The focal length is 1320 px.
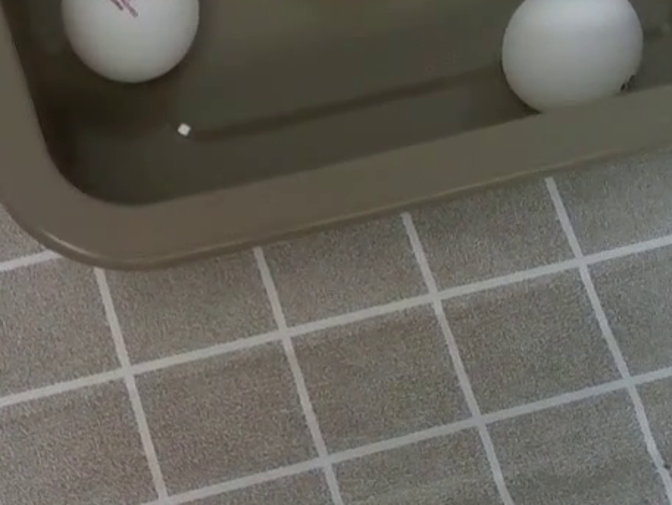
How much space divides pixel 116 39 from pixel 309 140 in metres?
0.068

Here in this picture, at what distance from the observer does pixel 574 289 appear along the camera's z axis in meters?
0.416

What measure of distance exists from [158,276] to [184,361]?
0.027 metres

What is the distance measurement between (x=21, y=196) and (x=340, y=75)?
0.513 ft

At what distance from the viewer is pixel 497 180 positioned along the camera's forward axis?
0.326m

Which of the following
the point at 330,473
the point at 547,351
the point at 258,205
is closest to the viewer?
the point at 258,205

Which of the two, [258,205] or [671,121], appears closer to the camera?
[258,205]

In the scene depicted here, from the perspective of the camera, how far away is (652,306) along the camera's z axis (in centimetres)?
42.0

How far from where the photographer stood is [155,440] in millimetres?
366

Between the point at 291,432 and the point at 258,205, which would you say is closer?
the point at 258,205

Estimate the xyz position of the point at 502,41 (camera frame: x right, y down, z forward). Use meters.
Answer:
(0.051, -0.066, 0.438)

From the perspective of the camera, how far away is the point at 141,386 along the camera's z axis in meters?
0.371

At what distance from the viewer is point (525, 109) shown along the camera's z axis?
0.430 meters

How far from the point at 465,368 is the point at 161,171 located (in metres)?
0.107

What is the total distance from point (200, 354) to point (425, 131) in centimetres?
10.2

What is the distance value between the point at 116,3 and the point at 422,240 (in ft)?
0.378

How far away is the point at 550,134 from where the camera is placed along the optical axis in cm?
33.2

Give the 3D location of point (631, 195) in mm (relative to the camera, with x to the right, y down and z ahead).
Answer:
(91, -17, 433)

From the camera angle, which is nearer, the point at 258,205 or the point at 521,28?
the point at 258,205

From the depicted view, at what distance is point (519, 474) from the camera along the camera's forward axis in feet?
1.277

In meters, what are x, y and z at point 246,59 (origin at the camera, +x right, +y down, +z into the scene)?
(-0.028, -0.059, 0.417)

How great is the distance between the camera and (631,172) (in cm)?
43.6

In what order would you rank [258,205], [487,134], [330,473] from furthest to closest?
[330,473]
[487,134]
[258,205]
